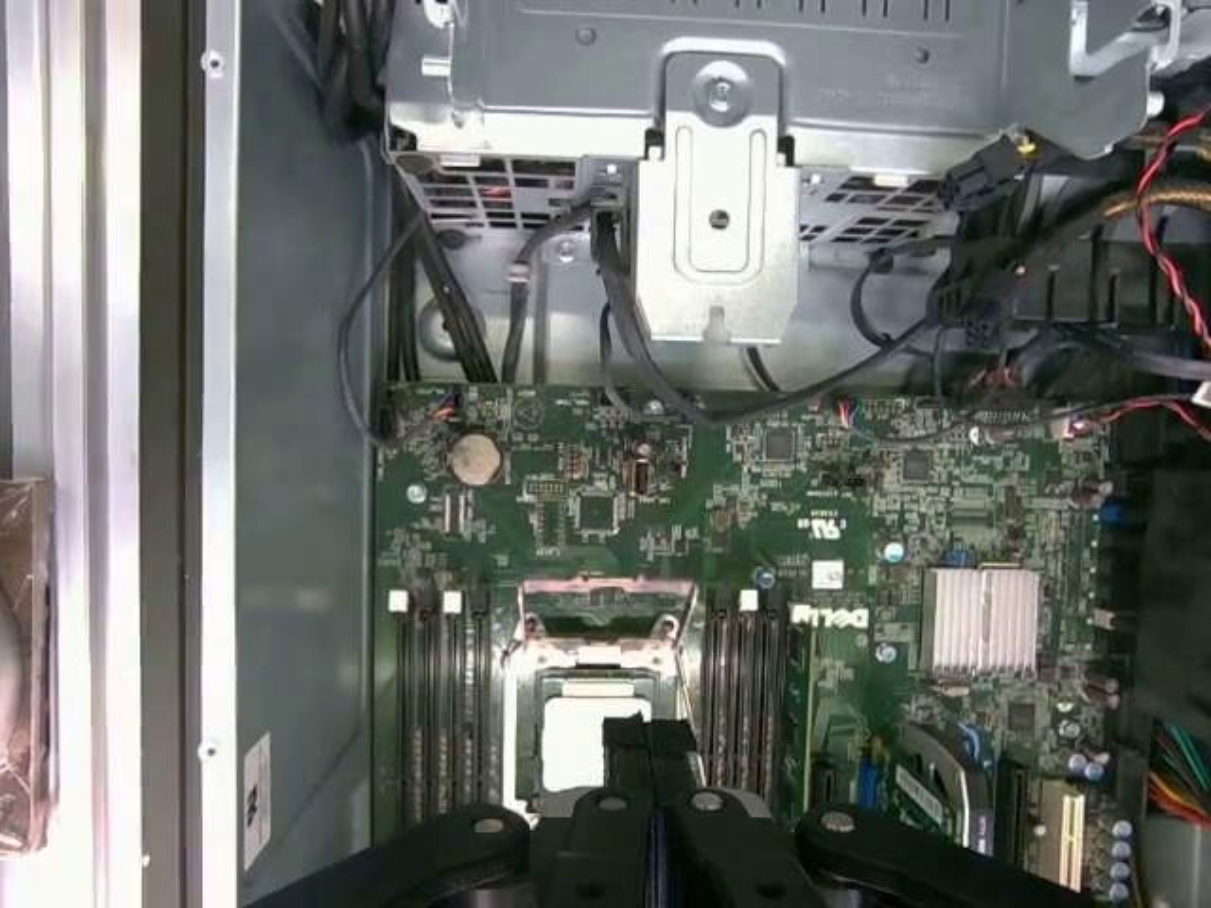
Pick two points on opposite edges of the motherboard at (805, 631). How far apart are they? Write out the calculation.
True size ≈ 31.1 cm
Opposite edges: (375, 595), (1099, 656)
Size in the image = √((1099 − 375)² + (656 − 595)²) = 727 px
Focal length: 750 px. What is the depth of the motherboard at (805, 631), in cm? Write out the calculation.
Distance from the camera = focal length × true size ÷ size in the image = 750 × 31.1 ÷ 727 = 32.1 cm
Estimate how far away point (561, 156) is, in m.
0.223
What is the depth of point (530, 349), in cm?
31.9
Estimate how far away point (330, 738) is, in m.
0.258
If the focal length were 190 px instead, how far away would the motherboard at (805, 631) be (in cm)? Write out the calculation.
Distance from the camera = focal length × true size ÷ size in the image = 190 × 31.1 ÷ 727 = 8.1 cm
